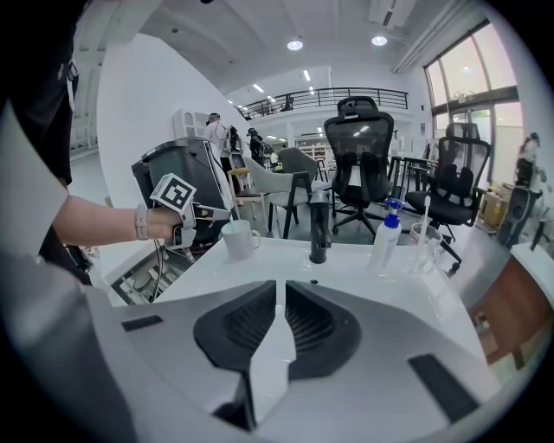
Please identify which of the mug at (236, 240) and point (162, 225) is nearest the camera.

point (162, 225)

